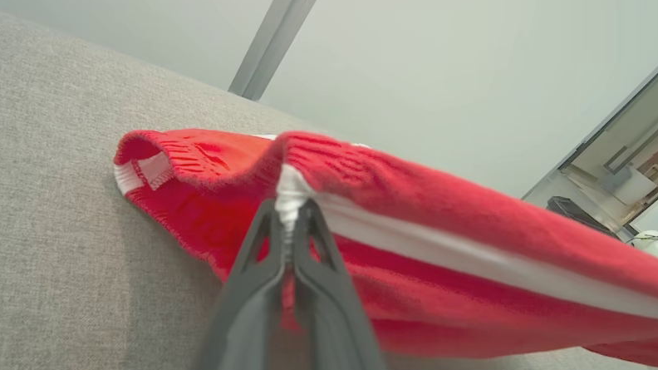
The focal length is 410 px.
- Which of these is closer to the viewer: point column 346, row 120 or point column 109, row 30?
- The closer one is point column 109, row 30.
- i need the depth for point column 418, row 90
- Point column 418, row 90 sits about 94 cm away.
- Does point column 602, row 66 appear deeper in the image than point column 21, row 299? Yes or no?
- Yes.
